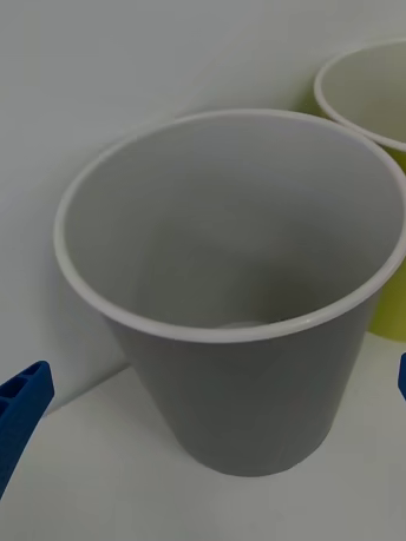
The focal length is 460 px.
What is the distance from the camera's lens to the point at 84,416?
0.435 meters

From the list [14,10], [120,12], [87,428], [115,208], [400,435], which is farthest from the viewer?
[87,428]

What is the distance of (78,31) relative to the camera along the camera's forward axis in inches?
10.69

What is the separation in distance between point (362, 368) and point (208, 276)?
16.9 cm

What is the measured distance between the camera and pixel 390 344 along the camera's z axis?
0.445m

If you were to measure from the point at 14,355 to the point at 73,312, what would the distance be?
0.186ft

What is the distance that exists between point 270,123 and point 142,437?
0.934 feet

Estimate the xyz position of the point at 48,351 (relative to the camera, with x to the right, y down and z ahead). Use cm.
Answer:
(-13.1, 6.9, 40.9)

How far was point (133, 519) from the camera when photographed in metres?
0.370

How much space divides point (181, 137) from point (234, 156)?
1.67 inches

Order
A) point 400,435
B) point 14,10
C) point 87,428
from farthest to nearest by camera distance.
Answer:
point 87,428
point 400,435
point 14,10

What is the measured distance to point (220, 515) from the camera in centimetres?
36.3

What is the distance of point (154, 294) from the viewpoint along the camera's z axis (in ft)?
1.252

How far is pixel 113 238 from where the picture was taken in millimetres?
321

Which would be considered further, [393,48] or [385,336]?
[385,336]

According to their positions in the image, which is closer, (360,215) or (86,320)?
(360,215)

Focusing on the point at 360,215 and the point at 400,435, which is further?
the point at 400,435

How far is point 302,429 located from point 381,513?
95 mm

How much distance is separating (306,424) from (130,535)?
160 millimetres

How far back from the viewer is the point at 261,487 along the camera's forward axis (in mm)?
373

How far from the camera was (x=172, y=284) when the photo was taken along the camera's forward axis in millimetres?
398

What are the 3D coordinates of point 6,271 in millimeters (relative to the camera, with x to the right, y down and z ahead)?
(-141, 0, 342)

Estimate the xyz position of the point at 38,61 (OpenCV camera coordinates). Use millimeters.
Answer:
(-97, -124, 271)
